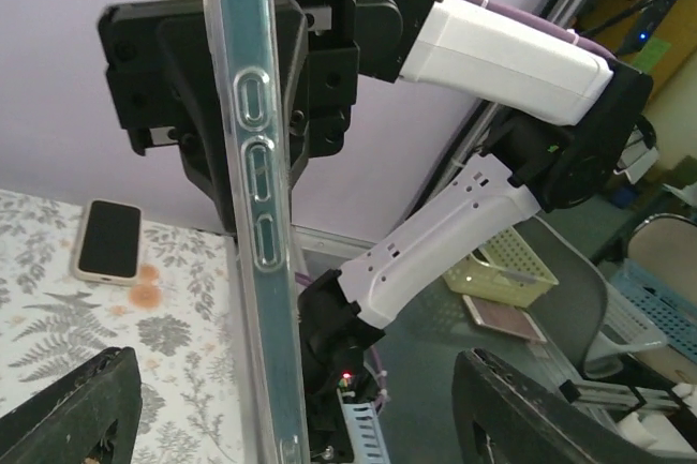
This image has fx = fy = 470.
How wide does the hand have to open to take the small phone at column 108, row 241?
7.7 cm.

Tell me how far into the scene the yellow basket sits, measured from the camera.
83.3 cm.

